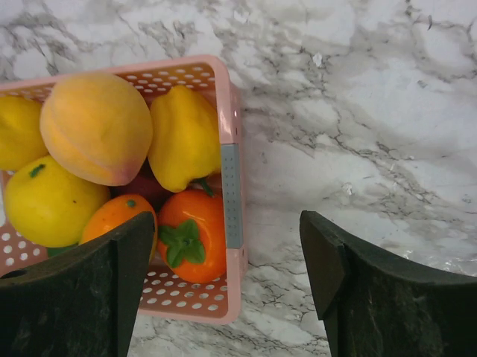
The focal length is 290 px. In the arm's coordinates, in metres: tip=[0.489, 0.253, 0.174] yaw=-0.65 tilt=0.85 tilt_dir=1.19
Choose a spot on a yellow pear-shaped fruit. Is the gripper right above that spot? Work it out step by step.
Yellow pear-shaped fruit: at (185, 134)
Where the gripper would land: (274, 186)
Gap right in the image ≈ -0.060 m
Gap up in the image ≈ 0.049 m
Image right, in the arm's axes = (cos(yaw), sin(yaw)) = (cos(-0.65), sin(-0.65)) = (0.796, -0.605)
Image up, in the arm's axes = (-sin(yaw), cos(yaw)) = (0.605, 0.796)
Move = gap right × image right + gap up × image up = -0.060 × (0.796, -0.605) + 0.049 × (0.605, 0.796) = (-0.018, 0.075) m
New position = tip + move = (0.489, 0.253) + (-0.018, 0.075) = (0.471, 0.328) m
Distance to move = √((-0.018)² + 0.075²) = 0.077 m
Lined up (within 0.02 m)? 0.077 ≥ 0.02, so no
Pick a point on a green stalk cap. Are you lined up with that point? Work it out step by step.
Green stalk cap: at (192, 234)
Where the gripper would land: (274, 186)
Gap right in the image ≈ -0.061 m
Gap up in the image ≈ -0.037 m
Image right, in the arm's axes = (cos(yaw), sin(yaw)) = (cos(-0.65), sin(-0.65)) = (0.796, -0.605)
Image up, in the arm's axes = (-sin(yaw), cos(yaw)) = (0.605, 0.796)
Move = gap right × image right + gap up × image up = -0.061 × (0.796, -0.605) + (-0.037) × (0.605, 0.796) = (-0.071, 0.007) m
New position = tip + move = (0.489, 0.253) + (-0.071, 0.007) = (0.418, 0.260) m
Distance to move = √((-0.071)² + 0.007²) = 0.071 m
Lined up (within 0.02 m)? 0.071 ≥ 0.02, so no
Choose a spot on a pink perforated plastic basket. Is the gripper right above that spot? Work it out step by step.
Pink perforated plastic basket: at (230, 186)
Where the gripper would land: (274, 186)
Gap right in the image ≈ -0.018 m
Gap up in the image ≈ 0.009 m
Image right, in the arm's axes = (cos(yaw), sin(yaw)) = (cos(-0.65), sin(-0.65)) = (0.796, -0.605)
Image up, in the arm's axes = (-sin(yaw), cos(yaw)) = (0.605, 0.796)
Move = gap right × image right + gap up × image up = -0.018 × (0.796, -0.605) + 0.009 × (0.605, 0.796) = (-0.009, 0.018) m
New position = tip + move = (0.489, 0.253) + (-0.009, 0.018) = (0.480, 0.271) m
Distance to move = √((-0.009)² + 0.018²) = 0.02012 m
Lined up (within 0.02 m)? 0.02012 ≥ 0.02, so no
